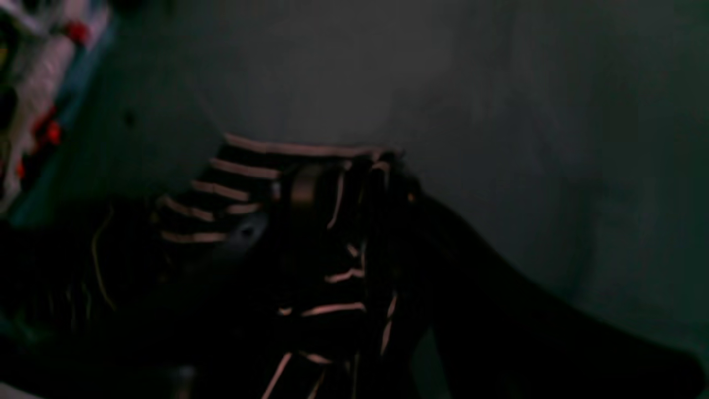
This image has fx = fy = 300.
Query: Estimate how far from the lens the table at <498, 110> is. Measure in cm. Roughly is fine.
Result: Around 21 centimetres.
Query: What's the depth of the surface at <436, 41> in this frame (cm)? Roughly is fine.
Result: Around 25 centimetres.
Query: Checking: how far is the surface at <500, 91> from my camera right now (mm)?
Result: Roughly 216 millimetres from the viewpoint.
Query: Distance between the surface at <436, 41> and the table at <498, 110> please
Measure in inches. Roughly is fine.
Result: ~3 inches
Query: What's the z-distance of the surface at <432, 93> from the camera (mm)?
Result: About 235 millimetres.
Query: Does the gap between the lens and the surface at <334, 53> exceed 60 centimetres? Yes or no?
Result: no
